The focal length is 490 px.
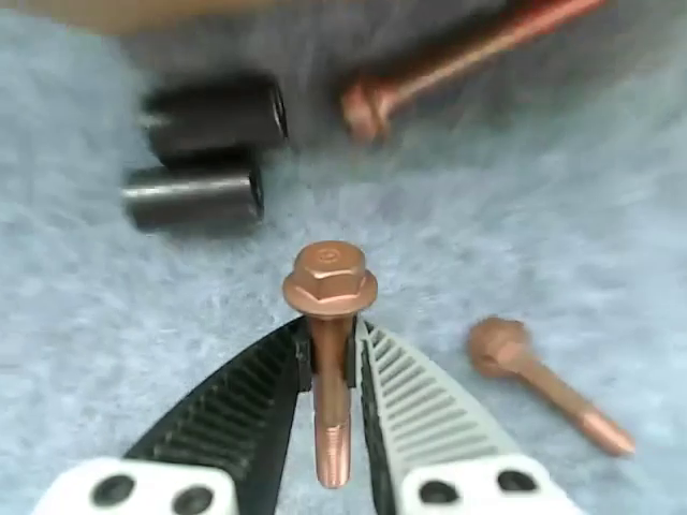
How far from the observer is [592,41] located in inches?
5.32

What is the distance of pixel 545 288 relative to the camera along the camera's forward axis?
6.34 inches

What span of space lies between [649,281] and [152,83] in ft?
0.55

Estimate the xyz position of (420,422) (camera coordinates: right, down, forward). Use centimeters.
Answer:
(1.5, 3.1, 8.8)

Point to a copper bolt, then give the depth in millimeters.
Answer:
(330,281), 102 millimeters

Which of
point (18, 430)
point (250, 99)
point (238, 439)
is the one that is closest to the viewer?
point (238, 439)

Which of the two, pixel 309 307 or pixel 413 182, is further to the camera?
pixel 413 182

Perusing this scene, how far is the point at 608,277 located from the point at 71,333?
176mm

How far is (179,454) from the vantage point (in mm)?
81

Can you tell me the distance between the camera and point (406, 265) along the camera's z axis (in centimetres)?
15.6

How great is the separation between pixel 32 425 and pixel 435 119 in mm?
168

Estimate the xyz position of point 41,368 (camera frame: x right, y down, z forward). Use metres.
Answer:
(-0.098, 0.039, 0.163)

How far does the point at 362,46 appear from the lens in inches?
5.22

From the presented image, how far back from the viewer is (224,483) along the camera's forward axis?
0.07 m

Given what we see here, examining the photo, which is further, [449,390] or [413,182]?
[413,182]

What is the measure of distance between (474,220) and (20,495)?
18.9cm

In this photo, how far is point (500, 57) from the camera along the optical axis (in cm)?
13.5

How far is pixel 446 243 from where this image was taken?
0.15 metres
